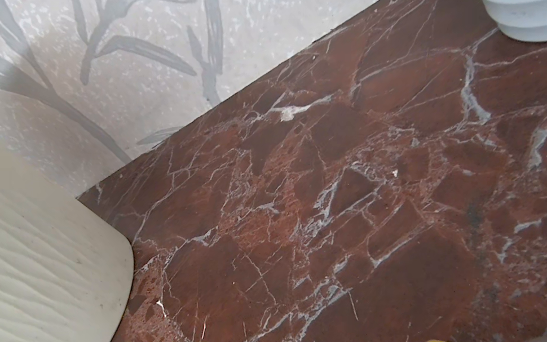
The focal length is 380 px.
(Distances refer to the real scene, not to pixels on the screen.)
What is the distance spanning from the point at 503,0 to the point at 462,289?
19.2 centimetres

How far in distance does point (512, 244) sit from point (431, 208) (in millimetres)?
56

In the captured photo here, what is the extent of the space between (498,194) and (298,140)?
198 millimetres

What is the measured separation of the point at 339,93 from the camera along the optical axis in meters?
0.41

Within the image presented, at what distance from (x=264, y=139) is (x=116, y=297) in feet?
0.77

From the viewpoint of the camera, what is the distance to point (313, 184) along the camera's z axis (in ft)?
1.18

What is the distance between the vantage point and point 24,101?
0.59 m

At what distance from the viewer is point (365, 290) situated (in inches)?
10.53

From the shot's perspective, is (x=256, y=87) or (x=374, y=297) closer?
(x=374, y=297)

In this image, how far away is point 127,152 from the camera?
2.150 ft

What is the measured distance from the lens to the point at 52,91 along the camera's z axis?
0.58m

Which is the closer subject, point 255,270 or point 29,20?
point 255,270

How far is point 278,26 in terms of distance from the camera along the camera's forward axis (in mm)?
516

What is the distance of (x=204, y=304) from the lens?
13.62 inches

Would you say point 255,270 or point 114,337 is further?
point 114,337

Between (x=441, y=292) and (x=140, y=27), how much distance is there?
1.528ft

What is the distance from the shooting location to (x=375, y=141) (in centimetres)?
34.6

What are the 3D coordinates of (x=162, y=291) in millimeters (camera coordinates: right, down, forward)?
(-121, 123, 392)

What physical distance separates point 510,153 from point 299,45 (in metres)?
0.30

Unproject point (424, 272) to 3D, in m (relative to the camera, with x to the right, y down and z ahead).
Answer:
(0.100, 0.065, 0.253)

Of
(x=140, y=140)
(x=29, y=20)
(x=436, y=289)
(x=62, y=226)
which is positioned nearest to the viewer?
(x=436, y=289)

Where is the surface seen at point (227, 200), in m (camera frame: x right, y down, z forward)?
(-0.052, 0.033, 0.419)

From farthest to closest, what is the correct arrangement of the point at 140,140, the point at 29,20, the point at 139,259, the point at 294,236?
the point at 140,140, the point at 29,20, the point at 139,259, the point at 294,236
